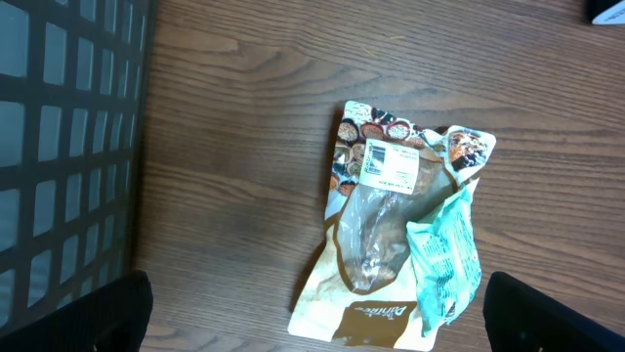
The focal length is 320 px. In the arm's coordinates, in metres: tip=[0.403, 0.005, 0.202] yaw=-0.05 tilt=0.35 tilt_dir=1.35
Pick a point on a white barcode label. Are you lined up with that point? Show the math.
White barcode label: pixel (389, 171)
Going straight down, the gripper lands at: (299, 188)
Gap right in the image: about 0.076 m
Gap up in the image: about 0.019 m
Image right, in the arm's axes = (cos(yaw), sin(yaw)) = (cos(-0.05), sin(-0.05)) = (0.999, -0.050)
Image up, in the arm's axes = (-sin(yaw), cos(yaw)) = (0.050, 0.999)
Move = gap right * image right + gap up * image up = 0.076 * (0.999, -0.050) + 0.019 * (0.050, 0.999) = (0.077, 0.015) m
Goal = tip + move = (0.403, 0.005) + (0.077, 0.015) = (0.480, 0.020) m
Distance to move = sqrt(0.077^2 + 0.015^2) = 0.078 m
Lined up (within 0.02 m)? 0.078 >= 0.02, so no
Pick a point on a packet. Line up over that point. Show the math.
Packet: pixel (394, 282)
Going straight down, the gripper lands at: (299, 188)
Gap right in the image: about 0.087 m
Gap up in the image: about -0.085 m
Image right, in the arm's axes = (cos(yaw), sin(yaw)) = (cos(-0.05), sin(-0.05)) = (0.999, -0.050)
Image up, in the arm's axes = (-sin(yaw), cos(yaw)) = (0.050, 0.999)
Move = gap right * image right + gap up * image up = 0.087 * (0.999, -0.050) + (-0.085) * (0.050, 0.999) = (0.083, -0.089) m
Goal = tip + move = (0.403, 0.005) + (0.083, -0.089) = (0.486, -0.084) m
Distance to move = sqrt(0.083^2 + (-0.089)^2) = 0.122 m
Lined up to begin with (within 0.02 m)? 0.122 >= 0.02, so no
